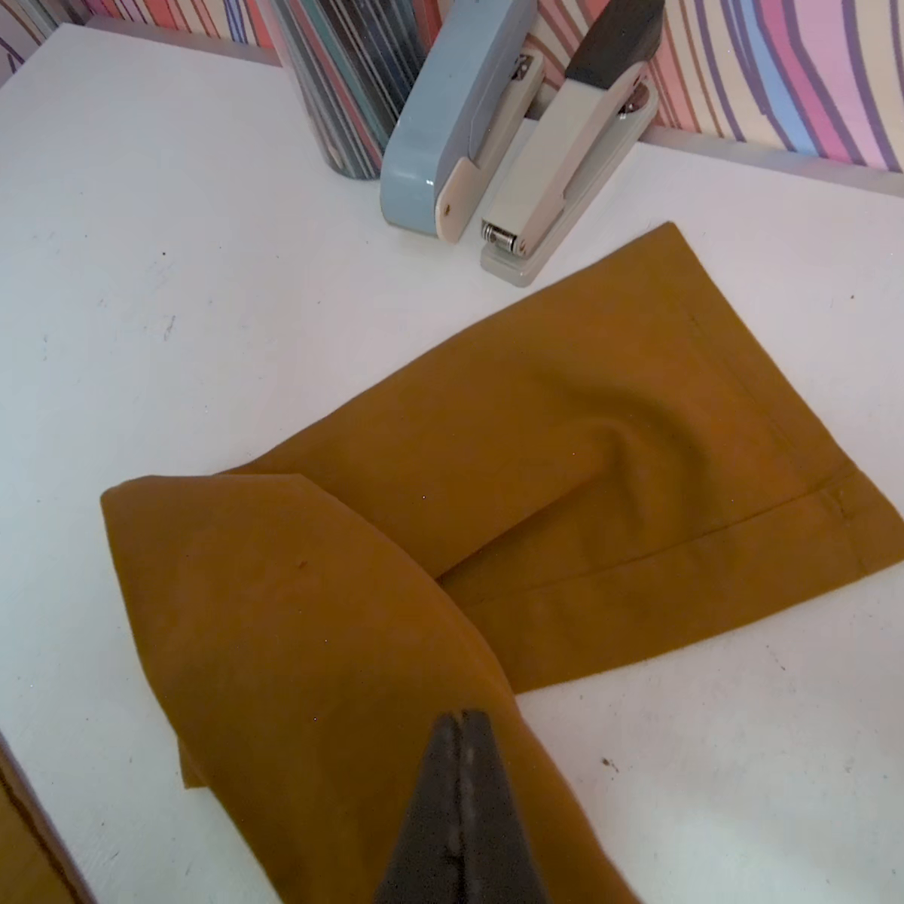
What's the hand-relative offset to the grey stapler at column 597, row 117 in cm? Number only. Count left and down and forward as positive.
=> [-6.4, -11.6, 24.9]
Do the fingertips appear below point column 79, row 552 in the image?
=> yes
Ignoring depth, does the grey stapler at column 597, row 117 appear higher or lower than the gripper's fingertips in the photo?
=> higher
